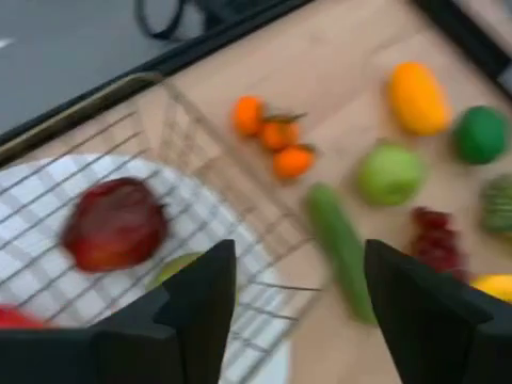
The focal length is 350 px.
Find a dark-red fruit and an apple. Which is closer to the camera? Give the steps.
Dark-red fruit: pixel (113, 235), depth: about 27.7 cm
Apple: pixel (390, 175), depth: about 38.0 cm
Depths: 27.7 < 38.0
Answer: dark-red fruit
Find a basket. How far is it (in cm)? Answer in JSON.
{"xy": [0, 203], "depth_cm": 31.9}
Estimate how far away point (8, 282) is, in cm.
30.2
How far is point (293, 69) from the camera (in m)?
0.467
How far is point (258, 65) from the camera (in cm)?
45.4
